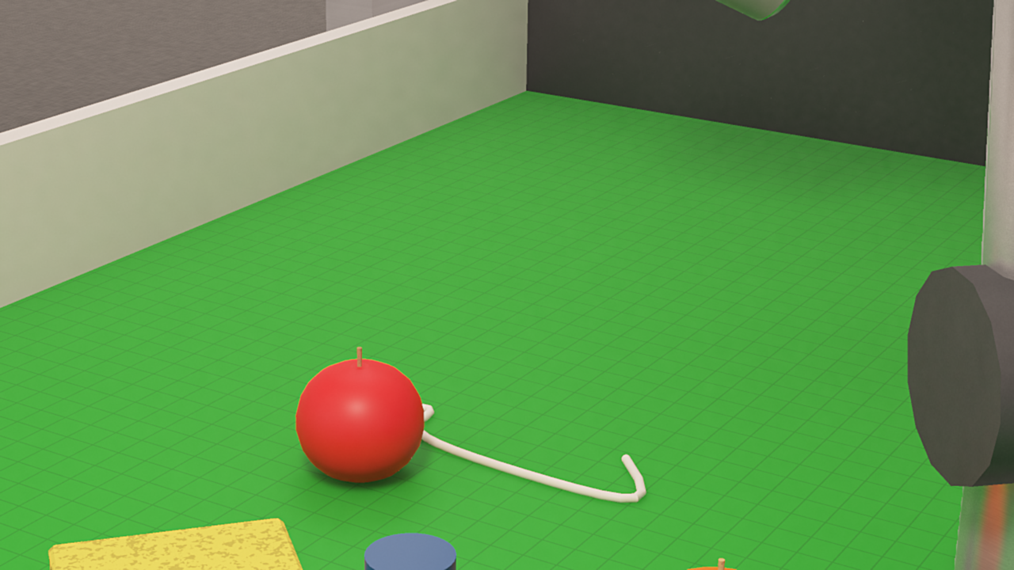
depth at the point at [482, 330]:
1.200 m
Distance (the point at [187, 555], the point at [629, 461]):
0.274 m
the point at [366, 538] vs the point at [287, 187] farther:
The point at [287, 187]
